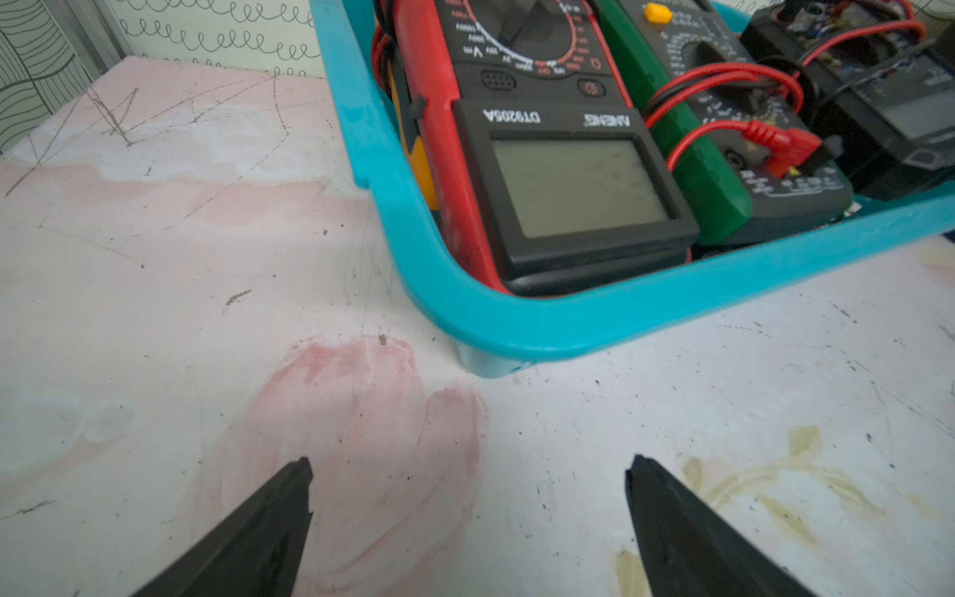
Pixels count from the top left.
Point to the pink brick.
Pink brick not found

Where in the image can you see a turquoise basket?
(517, 320)

